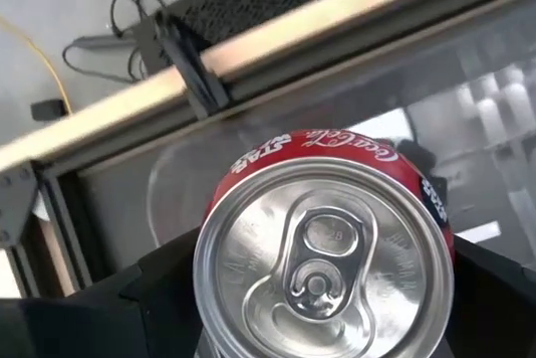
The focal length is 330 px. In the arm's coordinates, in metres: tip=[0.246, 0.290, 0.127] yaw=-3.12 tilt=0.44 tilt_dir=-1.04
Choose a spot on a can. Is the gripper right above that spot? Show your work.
Can: at (323, 285)
Where the gripper would land: (318, 240)
Offset right in the image ≈ 0.006 m
Offset up in the image ≈ -0.007 m
Image right, in the arm's axes = (cos(yaw), sin(yaw)) = (cos(-3.12), sin(-3.12)) = (-1.000, -0.022)
Image up, in the arm's axes = (-sin(yaw), cos(yaw)) = (0.022, -1.000)
Move = offset right × image right + offset up × image up = 0.006 × (-1.000, -0.022) + (-0.007) × (0.022, -1.000) = (-0.006, 0.007) m
Target = tip + move = (0.246, 0.290) + (-0.006, 0.007) = (0.240, 0.297) m
Length of the move = √((-0.006)² + 0.007²) = 0.009 m
Lined up (within 0.02 m)? 0.009 < 0.02, so yes
